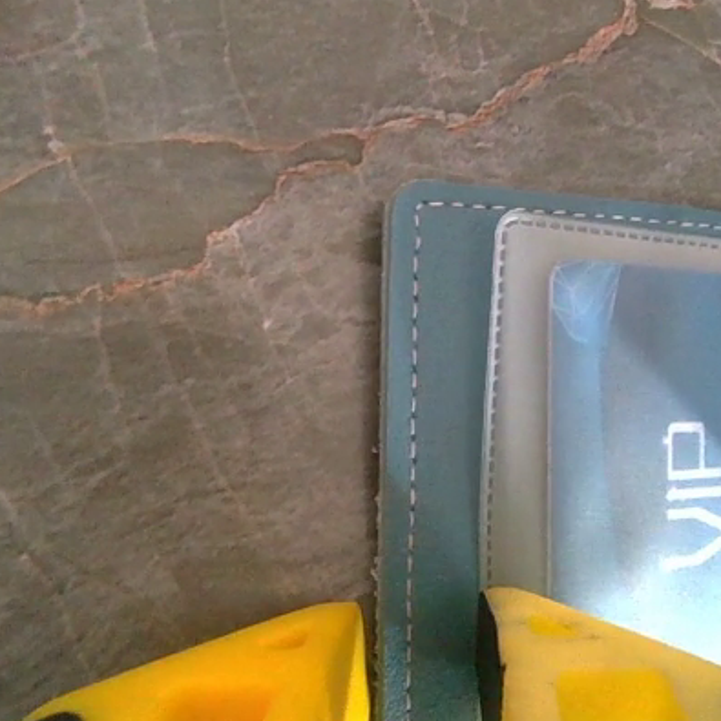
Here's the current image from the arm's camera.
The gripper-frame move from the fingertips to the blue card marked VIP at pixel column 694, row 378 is 4.0 centimetres to the right, 2.2 centimetres up and 2.9 centimetres forward.
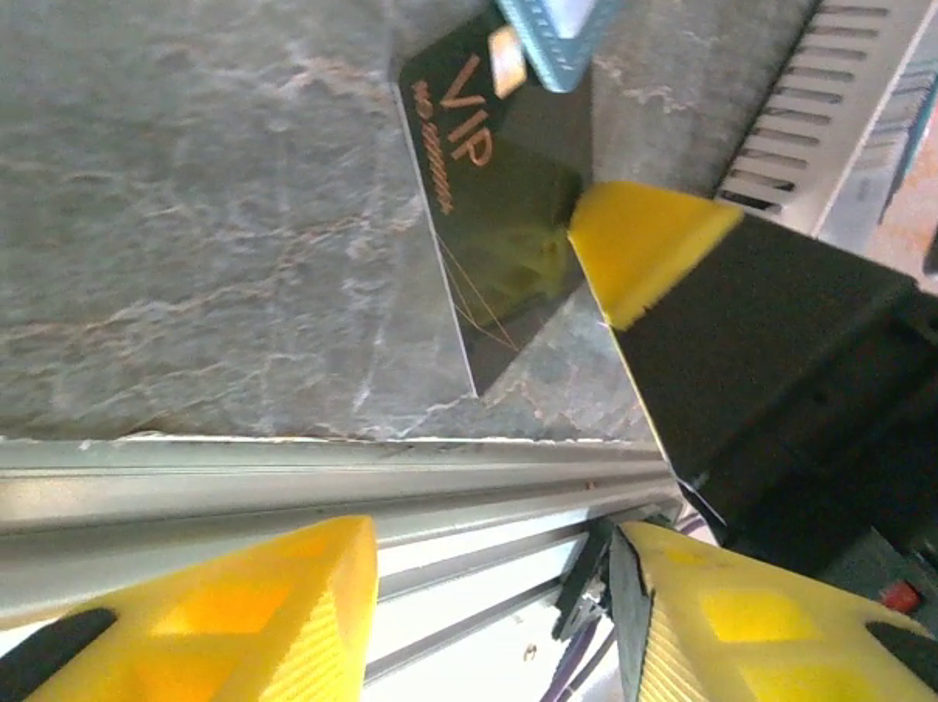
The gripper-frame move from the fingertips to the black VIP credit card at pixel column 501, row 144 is 0.0 centimetres to the right, 5.3 centimetres up and 5.2 centimetres forward.
